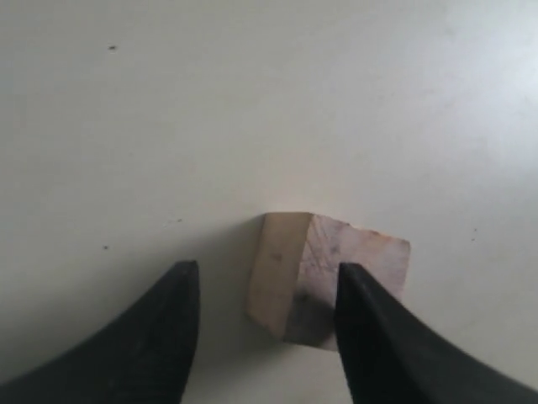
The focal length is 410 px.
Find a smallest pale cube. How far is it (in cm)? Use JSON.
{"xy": [303, 246], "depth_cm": 12.4}
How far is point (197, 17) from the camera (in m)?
0.157
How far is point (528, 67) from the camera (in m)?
0.225
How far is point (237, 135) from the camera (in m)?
0.160
